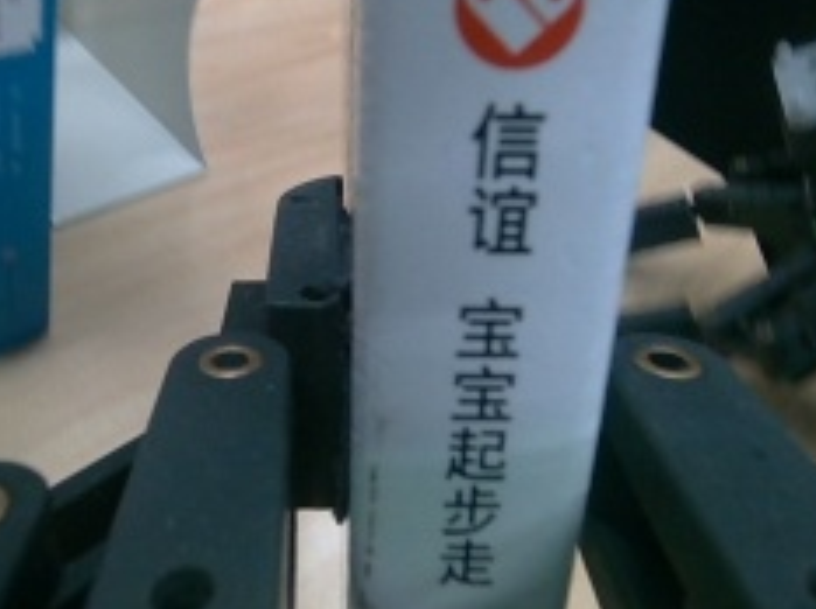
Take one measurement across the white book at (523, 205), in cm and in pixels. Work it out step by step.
Actual size ≈ 2.0 cm
Edge pixels: (354, 196), (630, 212)
Size in the image = √((630 - 354)² + (212 - 196)²) = 276 px
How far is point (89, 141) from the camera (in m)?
0.347
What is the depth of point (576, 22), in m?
0.051
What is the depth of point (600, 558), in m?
0.070
